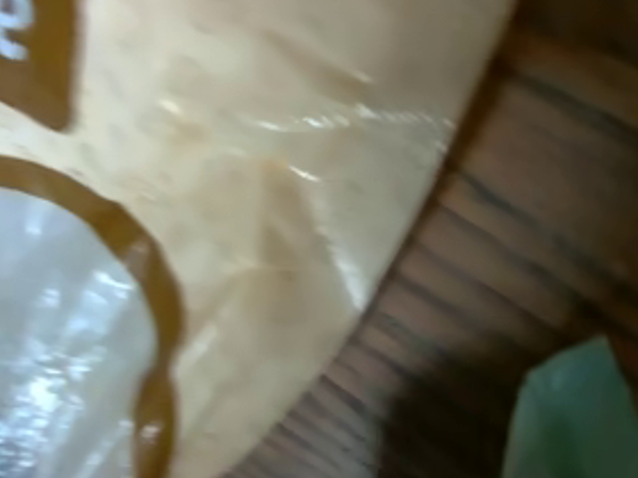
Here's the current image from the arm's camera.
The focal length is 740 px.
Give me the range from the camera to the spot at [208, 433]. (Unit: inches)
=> 3.8 inches
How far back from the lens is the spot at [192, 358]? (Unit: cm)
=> 9.4 centimeters
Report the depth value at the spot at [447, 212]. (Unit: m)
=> 0.093 meters
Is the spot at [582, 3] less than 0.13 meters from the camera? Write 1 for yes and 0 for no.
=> 1
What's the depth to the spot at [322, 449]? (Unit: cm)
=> 10.7 centimeters
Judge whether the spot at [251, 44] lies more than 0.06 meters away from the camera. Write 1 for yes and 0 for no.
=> 1
